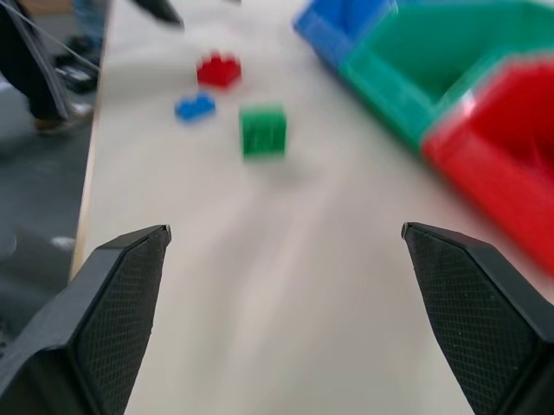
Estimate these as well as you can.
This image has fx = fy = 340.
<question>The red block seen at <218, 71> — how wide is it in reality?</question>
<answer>39 mm, roughly.</answer>
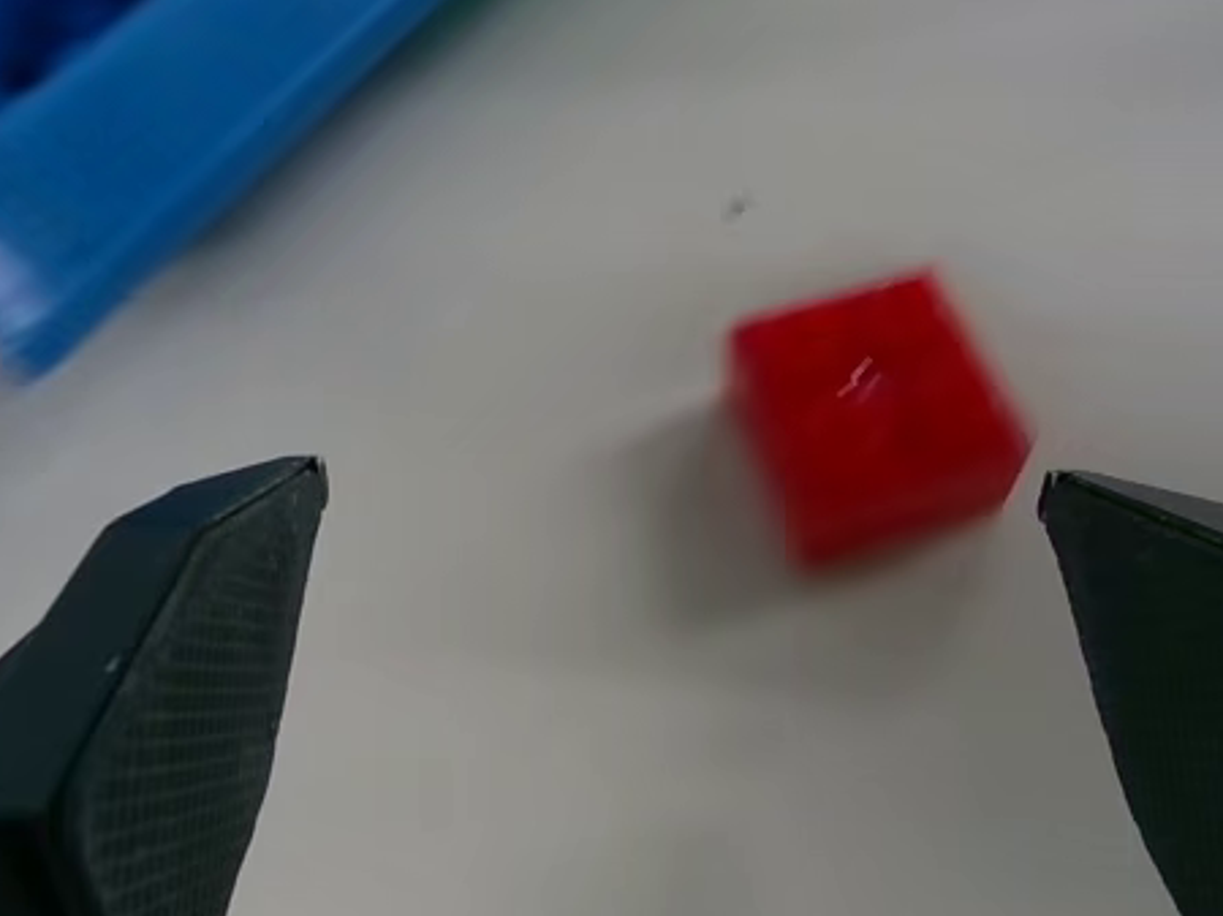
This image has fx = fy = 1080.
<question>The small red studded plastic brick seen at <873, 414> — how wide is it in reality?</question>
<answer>33 mm, roughly.</answer>
